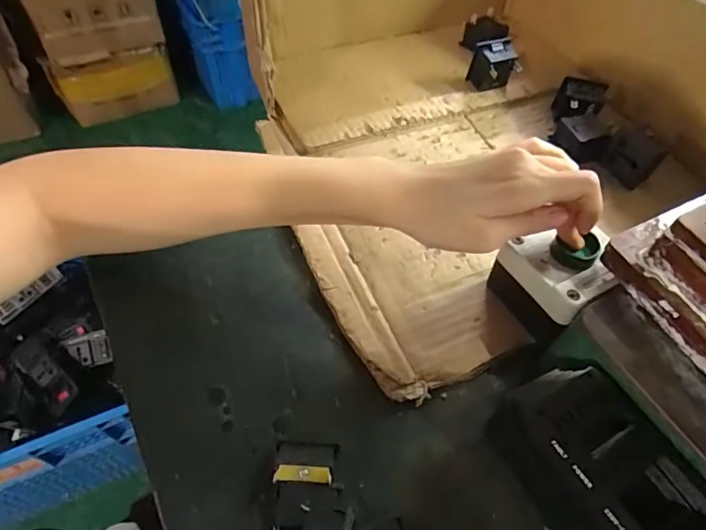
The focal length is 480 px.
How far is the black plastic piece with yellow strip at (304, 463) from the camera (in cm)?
26.7
